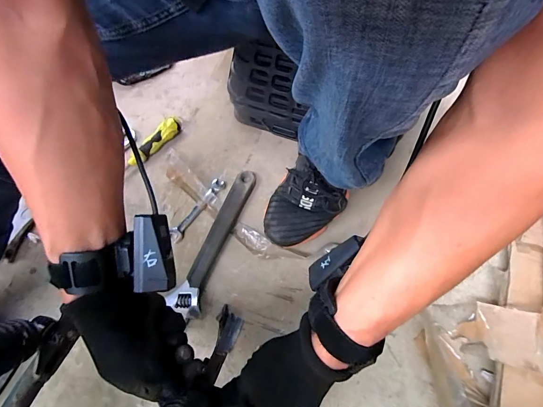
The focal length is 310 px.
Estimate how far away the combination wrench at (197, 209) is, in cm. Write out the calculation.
Edge pixels: (223, 179), (171, 240)
Actual span parallel to the image plane ≈ 13.3 cm
Span in the image = √((223 - 171)² + (240 - 179)²) = 80 px
Depth = focal length · actual span / span in the image = 310 · 13.3 / 80 = 51.5 cm
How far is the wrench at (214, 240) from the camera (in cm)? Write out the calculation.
Edge pixels: (257, 177), (178, 312)
Actual span parallel to the image plane ≈ 24.8 cm
Span in the image = √((257 - 178)² + (312 - 177)²) = 156 px
Depth = focal length · actual span / span in the image = 310 · 24.8 / 156 = 49.3 cm
